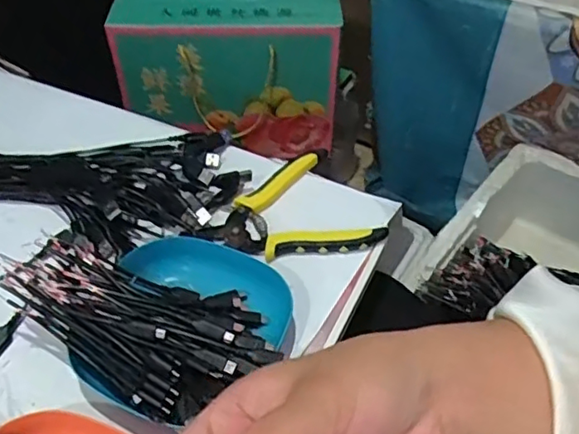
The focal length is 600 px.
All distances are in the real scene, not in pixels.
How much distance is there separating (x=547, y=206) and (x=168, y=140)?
568mm

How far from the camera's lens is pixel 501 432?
26.7cm

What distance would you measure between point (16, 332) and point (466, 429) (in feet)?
1.105

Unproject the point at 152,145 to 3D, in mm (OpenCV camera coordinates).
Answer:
(-131, -68, 567)

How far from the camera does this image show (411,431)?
0.246 metres

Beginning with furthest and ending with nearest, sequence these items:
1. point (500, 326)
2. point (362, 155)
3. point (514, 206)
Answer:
point (362, 155) > point (514, 206) > point (500, 326)

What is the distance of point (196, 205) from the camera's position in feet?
1.631

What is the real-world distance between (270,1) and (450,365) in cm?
70.9

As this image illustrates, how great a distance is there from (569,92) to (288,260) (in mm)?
497

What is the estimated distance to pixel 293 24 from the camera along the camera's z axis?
81.1cm

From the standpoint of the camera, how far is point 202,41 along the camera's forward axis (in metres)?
0.824

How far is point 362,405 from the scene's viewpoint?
22.2 cm

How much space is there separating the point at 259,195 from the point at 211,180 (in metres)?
0.044

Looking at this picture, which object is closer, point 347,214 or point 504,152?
point 347,214

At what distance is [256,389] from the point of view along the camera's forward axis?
0.244m

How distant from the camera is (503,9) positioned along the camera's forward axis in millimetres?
720

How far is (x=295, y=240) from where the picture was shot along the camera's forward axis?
48.6 centimetres

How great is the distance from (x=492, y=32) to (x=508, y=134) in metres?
0.176

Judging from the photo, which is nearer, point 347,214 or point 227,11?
point 347,214

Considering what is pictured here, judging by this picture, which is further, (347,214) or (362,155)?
(362,155)

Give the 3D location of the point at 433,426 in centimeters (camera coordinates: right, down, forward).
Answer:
(6.0, 8.7, 24.9)

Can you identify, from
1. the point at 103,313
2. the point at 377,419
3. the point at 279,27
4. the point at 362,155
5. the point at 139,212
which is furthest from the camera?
the point at 362,155

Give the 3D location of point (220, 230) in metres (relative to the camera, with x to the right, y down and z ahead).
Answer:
(-0.058, 0.011, 0.503)
